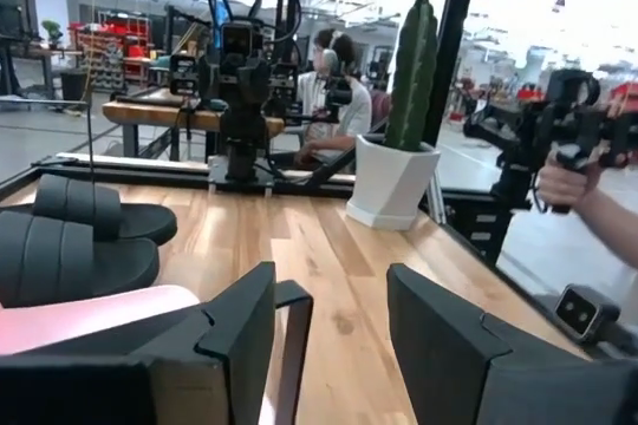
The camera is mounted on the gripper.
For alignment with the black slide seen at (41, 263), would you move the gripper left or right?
left
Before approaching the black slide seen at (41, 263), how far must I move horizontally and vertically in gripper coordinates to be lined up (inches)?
7.9 to the left, then 2.8 down
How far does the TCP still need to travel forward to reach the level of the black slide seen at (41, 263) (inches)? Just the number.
5.9
